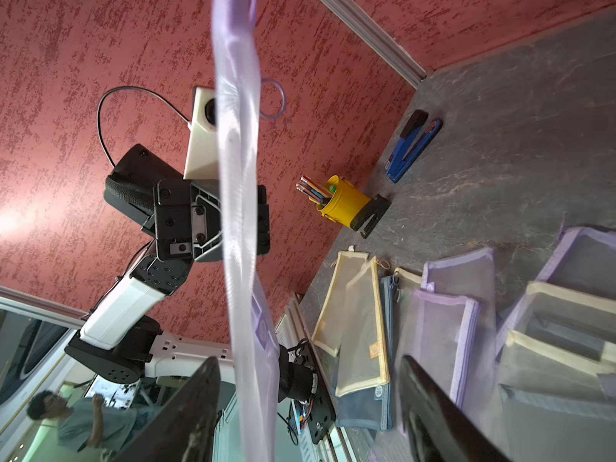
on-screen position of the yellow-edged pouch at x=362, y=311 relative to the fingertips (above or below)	above
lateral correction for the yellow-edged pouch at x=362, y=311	right
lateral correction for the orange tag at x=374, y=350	right
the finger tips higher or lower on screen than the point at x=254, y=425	higher
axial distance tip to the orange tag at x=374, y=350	22.9 centimetres
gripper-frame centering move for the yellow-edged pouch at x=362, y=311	right 10.7 centimetres, down 27.2 centimetres
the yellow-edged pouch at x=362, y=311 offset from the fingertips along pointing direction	31.5 centimetres
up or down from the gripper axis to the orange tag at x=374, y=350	down
